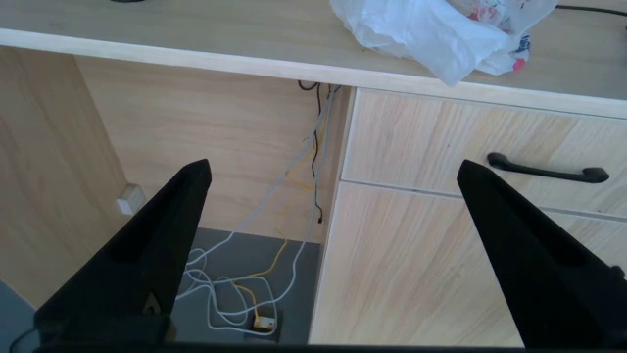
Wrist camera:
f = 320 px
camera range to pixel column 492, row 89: 27.1 cm
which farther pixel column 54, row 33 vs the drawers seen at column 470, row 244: the drawers seen at column 470, row 244
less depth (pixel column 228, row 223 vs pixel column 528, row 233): pixel column 528, row 233
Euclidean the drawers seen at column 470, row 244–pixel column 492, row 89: 22.1 cm
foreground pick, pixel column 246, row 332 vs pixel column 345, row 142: pixel column 345, row 142
